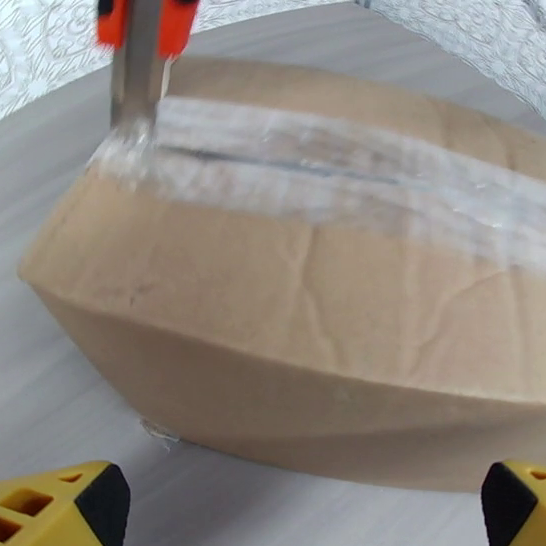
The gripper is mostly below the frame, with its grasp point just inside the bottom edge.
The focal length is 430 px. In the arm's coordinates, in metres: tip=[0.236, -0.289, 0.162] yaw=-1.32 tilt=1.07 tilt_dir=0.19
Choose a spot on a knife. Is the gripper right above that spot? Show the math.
Knife: pixel (144, 40)
Spot straight below the gripper: (272, 520)
Error right in the image ~ -0.052 m
Error up in the image ~ 0.106 m
Image right, in the arm's axes = (cos(yaw), sin(yaw)) = (cos(-1.32), sin(-1.32)) = (0.248, -0.969)
Image up, in the arm's axes = (-sin(yaw), cos(yaw)) = (0.969, 0.248)
Move = error right * image right + error up * image up = -0.052 * (0.248, -0.969) + 0.106 * (0.969, 0.248) = (0.090, 0.077) m
Goal = tip + move = (0.236, -0.289) + (0.090, 0.077) = (0.326, -0.212) m
Length of the move = sqrt(0.090**2 + 0.077**2) = 0.118 m
Lined up (within 0.02 m)? 0.118 >= 0.02, so no
